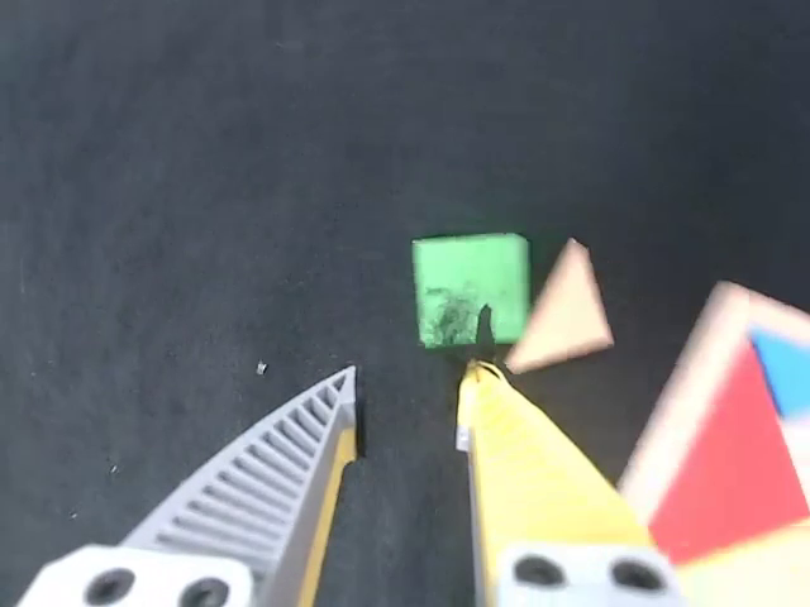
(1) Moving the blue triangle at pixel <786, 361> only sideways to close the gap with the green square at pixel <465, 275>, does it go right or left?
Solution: Left.
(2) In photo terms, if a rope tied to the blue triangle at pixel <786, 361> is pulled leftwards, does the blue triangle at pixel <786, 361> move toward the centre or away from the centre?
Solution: Toward the centre.
